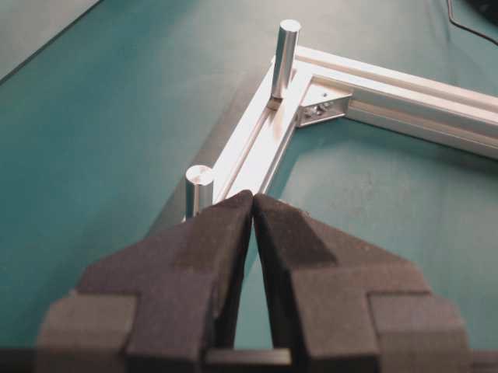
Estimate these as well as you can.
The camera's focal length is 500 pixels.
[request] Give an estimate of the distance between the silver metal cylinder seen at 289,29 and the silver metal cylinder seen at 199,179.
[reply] 131 millimeters
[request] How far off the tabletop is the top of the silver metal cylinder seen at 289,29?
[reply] 83 millimeters
